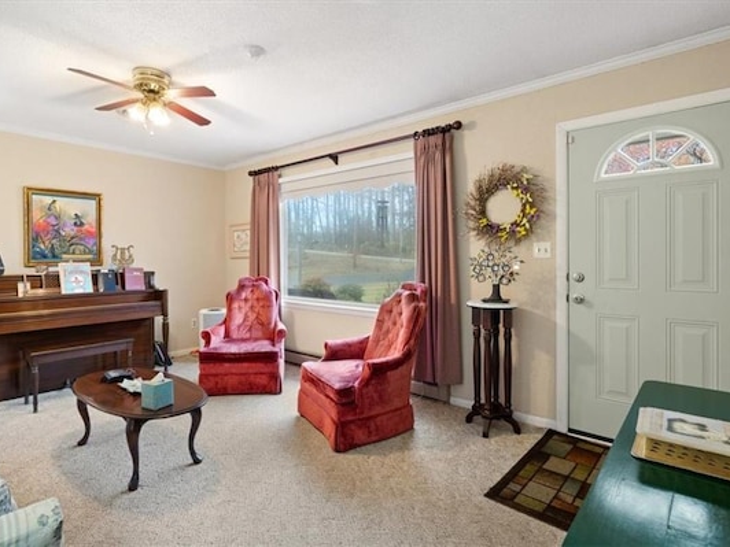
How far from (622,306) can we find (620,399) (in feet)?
2.03

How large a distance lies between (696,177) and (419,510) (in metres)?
2.47

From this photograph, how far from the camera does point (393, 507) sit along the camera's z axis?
2.18 metres

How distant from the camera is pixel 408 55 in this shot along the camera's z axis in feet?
8.96

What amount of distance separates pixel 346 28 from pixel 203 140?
8.90ft

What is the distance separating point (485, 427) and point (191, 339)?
3.99 metres

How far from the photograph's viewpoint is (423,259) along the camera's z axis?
373 centimetres

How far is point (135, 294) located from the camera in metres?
4.43

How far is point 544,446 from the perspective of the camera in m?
2.90

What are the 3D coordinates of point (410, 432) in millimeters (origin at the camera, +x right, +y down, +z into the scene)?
(320, 1121, 3071)

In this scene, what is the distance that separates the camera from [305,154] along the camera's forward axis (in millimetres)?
4783

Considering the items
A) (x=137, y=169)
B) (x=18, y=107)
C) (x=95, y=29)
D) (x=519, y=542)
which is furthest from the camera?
(x=137, y=169)

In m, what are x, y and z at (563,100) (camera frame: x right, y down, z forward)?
(1.38, -1.21, 3.09)

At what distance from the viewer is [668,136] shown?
8.96 ft

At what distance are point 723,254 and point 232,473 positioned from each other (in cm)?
310

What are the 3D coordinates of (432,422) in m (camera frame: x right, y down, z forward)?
(0.50, 1.11, 3.25)

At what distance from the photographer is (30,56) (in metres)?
2.59

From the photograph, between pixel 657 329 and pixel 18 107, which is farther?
pixel 18 107

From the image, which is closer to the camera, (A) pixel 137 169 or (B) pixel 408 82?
(B) pixel 408 82

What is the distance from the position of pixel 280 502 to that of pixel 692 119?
125 inches

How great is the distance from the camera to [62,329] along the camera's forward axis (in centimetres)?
409

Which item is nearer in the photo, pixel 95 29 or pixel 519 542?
pixel 519 542

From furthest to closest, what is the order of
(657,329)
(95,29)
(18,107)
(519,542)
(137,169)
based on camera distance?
(137,169), (18,107), (657,329), (95,29), (519,542)
